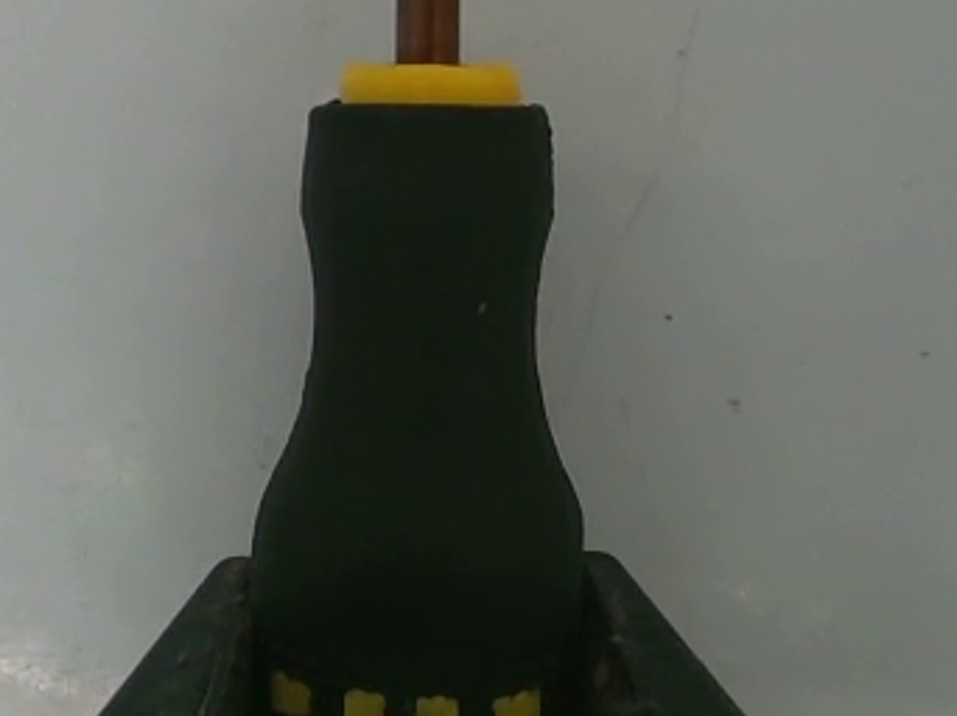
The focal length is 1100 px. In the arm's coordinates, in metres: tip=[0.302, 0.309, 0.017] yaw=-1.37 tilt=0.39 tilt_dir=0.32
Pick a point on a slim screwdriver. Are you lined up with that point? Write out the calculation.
Slim screwdriver: at (421, 356)
Where the gripper would land: (417, 616)
Offset right in the picture ≈ 0.001 m
Offset up in the picture ≈ 0.026 m
Picture right, in the arm's axes = (cos(yaw), sin(yaw)) = (cos(-1.37), sin(-1.37)) = (0.199, -0.980)
Picture up, in the arm's axes = (-sin(yaw), cos(yaw)) = (0.980, 0.199)
Move = offset right × picture right + offset up × picture up = 0.001 × (0.199, -0.980) + 0.026 × (0.980, 0.199) = (0.026, 0.004) m
New position = tip + move = (0.302, 0.309) + (0.026, 0.004) = (0.328, 0.313) m
Distance to move = √(0.026² + 0.004²) = 0.026 m
Lined up (within 0.02 m)? 0.026 ≥ 0.02, so no
